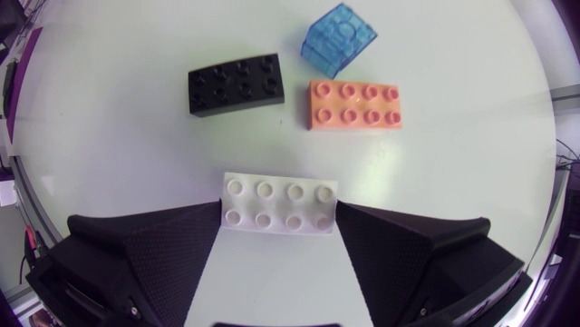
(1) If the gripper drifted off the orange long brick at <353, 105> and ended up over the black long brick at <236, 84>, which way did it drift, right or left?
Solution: left
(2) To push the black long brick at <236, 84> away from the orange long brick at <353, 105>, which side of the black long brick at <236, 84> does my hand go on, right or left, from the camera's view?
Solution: right
